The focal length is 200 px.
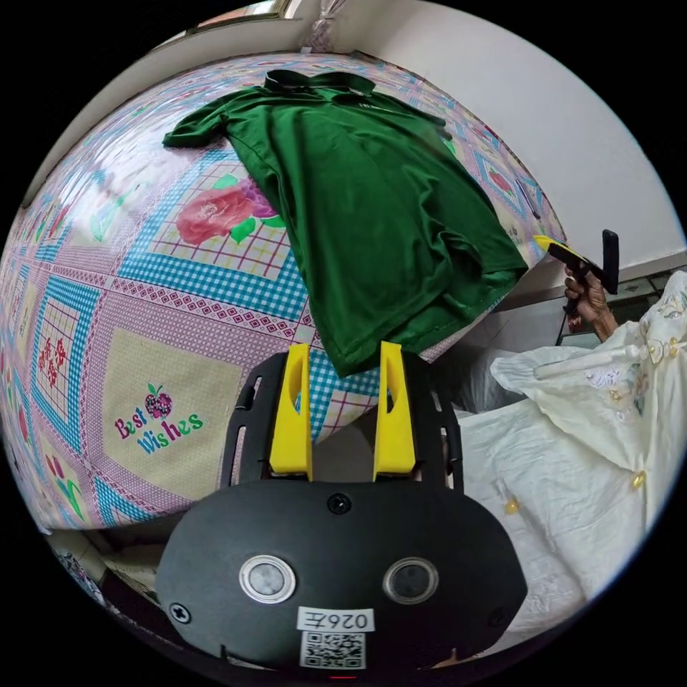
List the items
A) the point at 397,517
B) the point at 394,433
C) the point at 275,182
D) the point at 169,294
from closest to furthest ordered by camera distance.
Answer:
the point at 397,517 → the point at 394,433 → the point at 169,294 → the point at 275,182

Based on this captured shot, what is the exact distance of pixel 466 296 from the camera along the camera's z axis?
12.37 inches

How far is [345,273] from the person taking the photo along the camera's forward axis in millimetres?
243

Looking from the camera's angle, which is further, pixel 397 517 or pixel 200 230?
pixel 200 230

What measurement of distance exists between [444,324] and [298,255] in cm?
23.4

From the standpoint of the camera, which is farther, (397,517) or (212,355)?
(212,355)

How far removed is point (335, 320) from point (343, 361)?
49 millimetres

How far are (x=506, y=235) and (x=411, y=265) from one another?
0.35m

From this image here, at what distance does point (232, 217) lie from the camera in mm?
204

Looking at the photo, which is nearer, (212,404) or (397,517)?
(397,517)

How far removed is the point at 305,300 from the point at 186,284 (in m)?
0.15

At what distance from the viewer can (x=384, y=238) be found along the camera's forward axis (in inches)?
10.42

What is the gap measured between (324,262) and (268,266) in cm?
6.9

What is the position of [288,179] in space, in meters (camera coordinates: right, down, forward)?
(-0.081, -0.238, 0.217)

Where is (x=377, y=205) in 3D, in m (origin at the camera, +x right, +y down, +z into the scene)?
(0.050, -0.226, 0.267)

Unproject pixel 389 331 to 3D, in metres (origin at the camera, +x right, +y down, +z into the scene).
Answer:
(0.058, -0.023, 0.261)

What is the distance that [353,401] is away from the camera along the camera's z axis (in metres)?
0.25

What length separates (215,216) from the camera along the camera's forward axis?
0.646 feet

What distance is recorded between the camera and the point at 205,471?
17.9 centimetres

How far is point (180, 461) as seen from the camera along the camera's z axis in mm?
170

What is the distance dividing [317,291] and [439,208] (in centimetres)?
30.9

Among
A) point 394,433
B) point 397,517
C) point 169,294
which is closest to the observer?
point 397,517

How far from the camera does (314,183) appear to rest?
239mm
